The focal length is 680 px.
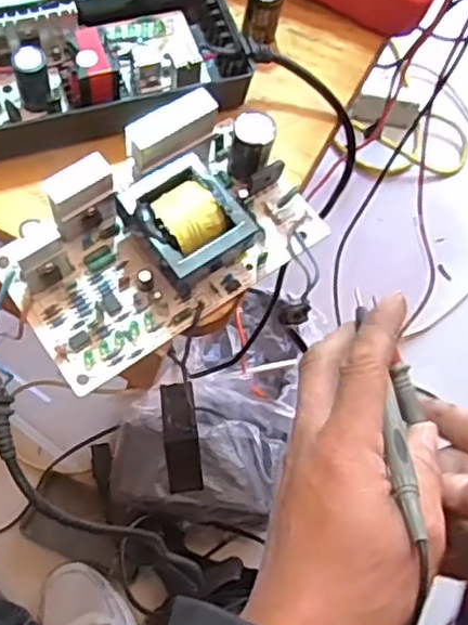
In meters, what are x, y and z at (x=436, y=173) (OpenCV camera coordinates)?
(0.299, -0.207, 1.044)

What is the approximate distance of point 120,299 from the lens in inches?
13.43

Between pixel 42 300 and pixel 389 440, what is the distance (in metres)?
0.18

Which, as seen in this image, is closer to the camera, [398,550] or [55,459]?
[398,550]

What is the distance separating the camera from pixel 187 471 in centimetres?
48.6

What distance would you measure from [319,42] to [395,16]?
47mm

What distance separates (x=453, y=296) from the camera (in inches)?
39.16

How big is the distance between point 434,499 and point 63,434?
0.61m

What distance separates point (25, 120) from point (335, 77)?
7.31 inches

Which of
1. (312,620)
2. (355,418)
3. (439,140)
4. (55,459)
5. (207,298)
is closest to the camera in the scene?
(312,620)

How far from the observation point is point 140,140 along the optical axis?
0.32 metres

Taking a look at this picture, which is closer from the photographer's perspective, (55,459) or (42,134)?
(42,134)

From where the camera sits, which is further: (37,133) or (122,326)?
(37,133)

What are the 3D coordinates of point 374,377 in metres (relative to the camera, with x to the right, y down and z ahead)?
(0.063, 0.030, 0.319)

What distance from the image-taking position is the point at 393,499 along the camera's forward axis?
298 mm

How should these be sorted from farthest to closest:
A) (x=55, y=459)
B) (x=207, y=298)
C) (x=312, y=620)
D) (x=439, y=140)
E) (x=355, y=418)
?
1. (x=439, y=140)
2. (x=55, y=459)
3. (x=207, y=298)
4. (x=355, y=418)
5. (x=312, y=620)

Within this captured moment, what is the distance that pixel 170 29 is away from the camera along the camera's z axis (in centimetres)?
40.1

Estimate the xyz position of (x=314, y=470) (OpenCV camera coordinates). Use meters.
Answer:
(0.035, 0.069, 0.304)

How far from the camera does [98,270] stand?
0.34 m

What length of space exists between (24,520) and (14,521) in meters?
0.01

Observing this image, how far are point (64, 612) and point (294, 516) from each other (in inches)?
20.85

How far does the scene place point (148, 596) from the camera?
2.521 ft

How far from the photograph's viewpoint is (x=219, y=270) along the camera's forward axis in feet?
1.15
